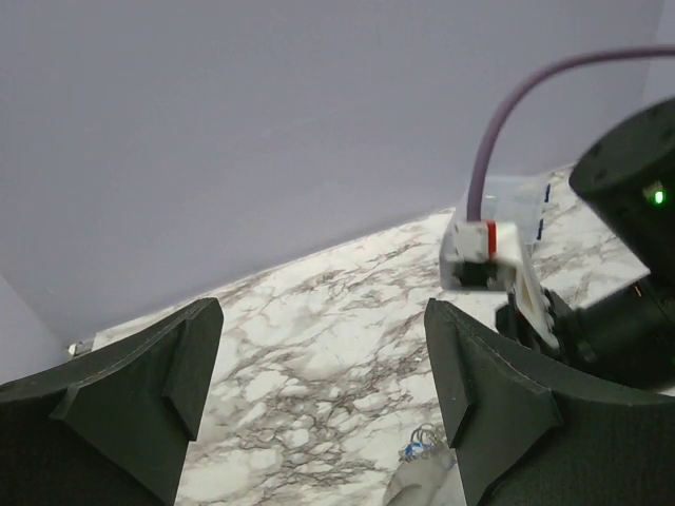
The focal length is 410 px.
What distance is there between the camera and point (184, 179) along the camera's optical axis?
63.9cm

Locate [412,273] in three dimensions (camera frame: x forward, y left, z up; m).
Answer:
(0.661, -0.115, -0.024)

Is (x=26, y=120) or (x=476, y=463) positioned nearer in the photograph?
(x=476, y=463)

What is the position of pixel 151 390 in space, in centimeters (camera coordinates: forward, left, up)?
(9.5, 4.4, -3.1)

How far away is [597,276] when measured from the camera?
22.48 inches

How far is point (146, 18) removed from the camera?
521mm

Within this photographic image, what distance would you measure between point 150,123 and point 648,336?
2.019ft

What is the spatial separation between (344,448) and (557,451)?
0.422 metres

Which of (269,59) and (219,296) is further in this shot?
(219,296)

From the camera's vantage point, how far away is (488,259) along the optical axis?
0.219 meters

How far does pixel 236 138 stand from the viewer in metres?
0.631

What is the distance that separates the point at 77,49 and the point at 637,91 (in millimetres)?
971

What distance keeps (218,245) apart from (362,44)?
0.395 m

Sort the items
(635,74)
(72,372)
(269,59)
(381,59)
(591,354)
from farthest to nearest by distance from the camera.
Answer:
(635,74), (381,59), (269,59), (591,354), (72,372)

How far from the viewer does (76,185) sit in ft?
1.951

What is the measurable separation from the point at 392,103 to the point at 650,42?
522 millimetres

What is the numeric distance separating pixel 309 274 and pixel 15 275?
18.04 inches

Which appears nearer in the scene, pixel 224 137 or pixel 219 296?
pixel 224 137

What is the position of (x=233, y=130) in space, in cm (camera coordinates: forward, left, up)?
(62.3, 16.2, 19.4)

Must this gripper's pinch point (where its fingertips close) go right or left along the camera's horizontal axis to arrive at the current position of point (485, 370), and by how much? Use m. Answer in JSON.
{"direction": "right", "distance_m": 0.039}

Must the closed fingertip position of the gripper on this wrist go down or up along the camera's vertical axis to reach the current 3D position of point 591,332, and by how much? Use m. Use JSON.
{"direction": "down", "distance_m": 0.022}

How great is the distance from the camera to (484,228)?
21.9 centimetres

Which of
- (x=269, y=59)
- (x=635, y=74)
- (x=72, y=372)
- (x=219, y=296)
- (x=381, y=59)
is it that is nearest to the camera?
(x=72, y=372)

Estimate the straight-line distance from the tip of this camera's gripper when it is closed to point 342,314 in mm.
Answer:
473

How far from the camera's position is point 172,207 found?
654mm

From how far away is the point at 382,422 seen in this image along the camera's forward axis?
461mm

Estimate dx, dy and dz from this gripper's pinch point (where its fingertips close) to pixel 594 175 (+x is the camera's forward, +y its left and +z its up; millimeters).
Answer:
(42, -125, 57)
